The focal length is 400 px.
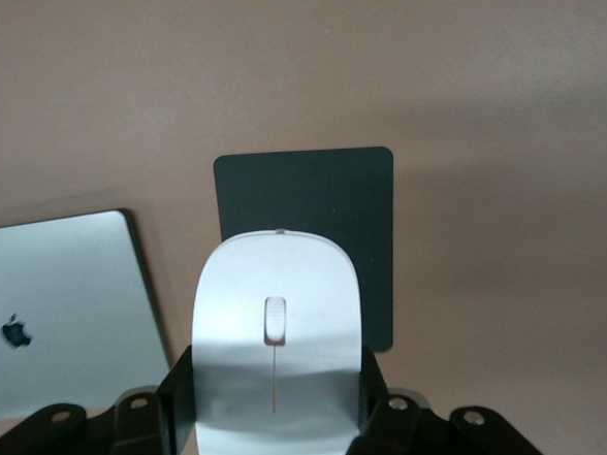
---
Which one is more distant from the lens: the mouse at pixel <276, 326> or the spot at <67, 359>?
The spot at <67, 359>
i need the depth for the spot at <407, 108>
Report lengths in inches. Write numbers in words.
Fourteen inches
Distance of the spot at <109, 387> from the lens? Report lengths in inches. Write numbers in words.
Seventeen inches
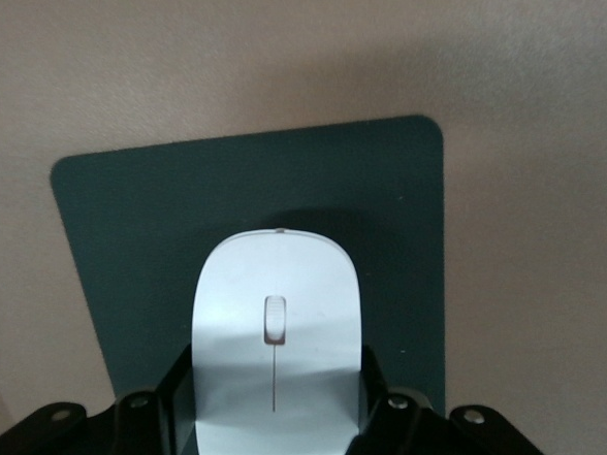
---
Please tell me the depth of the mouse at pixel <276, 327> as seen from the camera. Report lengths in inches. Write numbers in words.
Five inches
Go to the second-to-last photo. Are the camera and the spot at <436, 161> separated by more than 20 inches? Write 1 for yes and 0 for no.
0
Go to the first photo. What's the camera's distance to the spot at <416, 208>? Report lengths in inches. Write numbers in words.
Fifteen inches
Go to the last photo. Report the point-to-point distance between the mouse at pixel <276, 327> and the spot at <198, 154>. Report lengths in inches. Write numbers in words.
Three inches
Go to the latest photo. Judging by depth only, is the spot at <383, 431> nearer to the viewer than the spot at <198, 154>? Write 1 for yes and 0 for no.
1
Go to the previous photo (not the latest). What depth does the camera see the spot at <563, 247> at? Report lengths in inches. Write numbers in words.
Fifteen inches
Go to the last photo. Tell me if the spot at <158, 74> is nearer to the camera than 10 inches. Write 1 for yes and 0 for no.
1
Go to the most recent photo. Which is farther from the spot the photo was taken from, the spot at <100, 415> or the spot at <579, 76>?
The spot at <579, 76>
